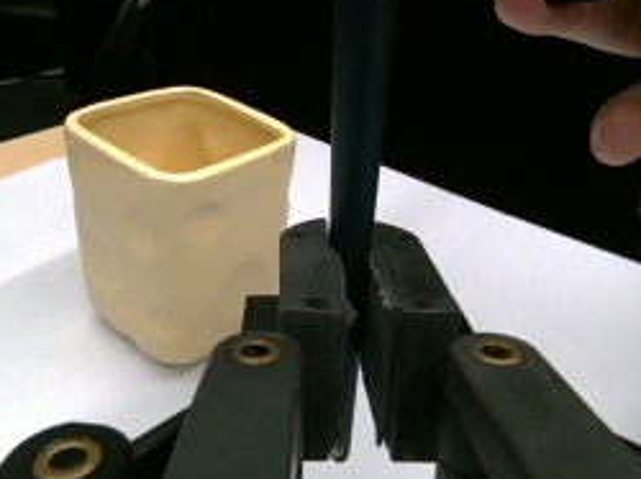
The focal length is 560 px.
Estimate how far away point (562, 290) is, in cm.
37.5
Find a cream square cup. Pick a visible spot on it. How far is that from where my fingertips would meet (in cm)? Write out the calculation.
Where the fingertips would meet: at (357, 305), depth ≈ 11.4 cm
Cream square cup: at (180, 157), depth ≈ 29.8 cm
Forward = object depth − fingertip depth = 29.8 − 11.4 = 18.4 cm
Right of the fingertips ≈ -7.9 cm
Down from the fingertips ≈ -6.7 cm
Distance = √(forward² + right² + down²) = √(18.4² + (-7.9)² + (-6.7)²) = 21.1 cm
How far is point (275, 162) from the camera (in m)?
0.243
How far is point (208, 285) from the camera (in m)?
0.248
